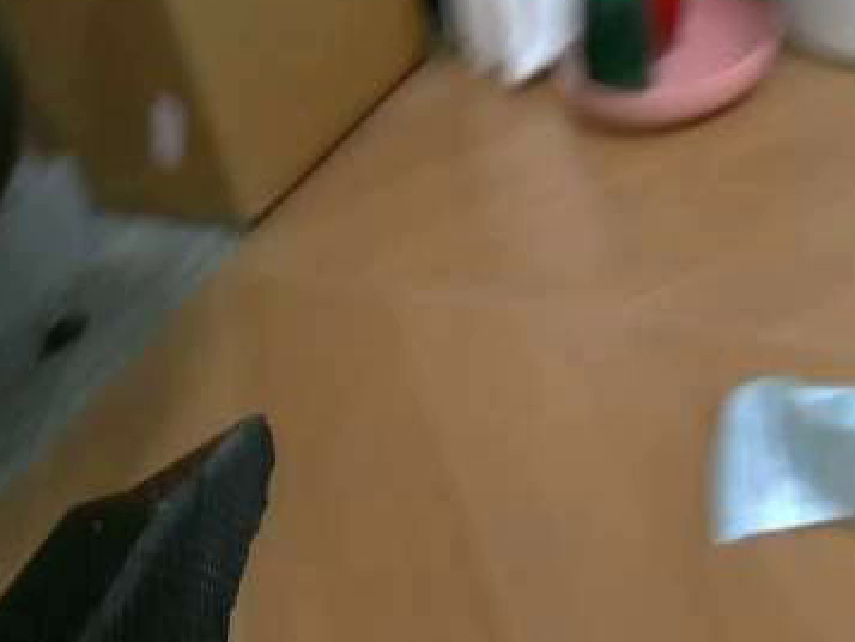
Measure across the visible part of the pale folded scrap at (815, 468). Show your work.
Real size: about 7.5 cm
Edges: (815, 384), (815, 525)
Size in the image = 525 - 384 = 141 px
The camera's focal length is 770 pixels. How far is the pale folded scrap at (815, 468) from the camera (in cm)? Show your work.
Distance from the camera = focal length * real size / size in the image = 770 * 7.5 / 141 = 41.0 cm
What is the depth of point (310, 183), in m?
0.747
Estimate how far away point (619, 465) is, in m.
0.444
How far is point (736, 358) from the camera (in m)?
0.479
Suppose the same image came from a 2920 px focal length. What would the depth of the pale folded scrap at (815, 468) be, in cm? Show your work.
Distance from the camera = focal length * real size / size in the image = 2920 * 7.5 / 141 = 155.3 cm
